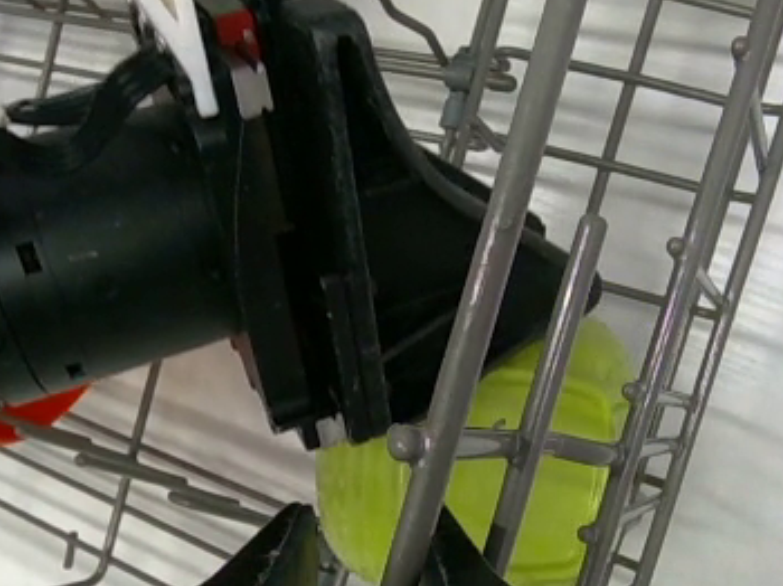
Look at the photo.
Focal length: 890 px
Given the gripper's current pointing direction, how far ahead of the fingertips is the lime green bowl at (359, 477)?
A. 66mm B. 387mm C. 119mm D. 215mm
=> A. 66mm
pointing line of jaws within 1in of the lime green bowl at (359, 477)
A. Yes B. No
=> B. No
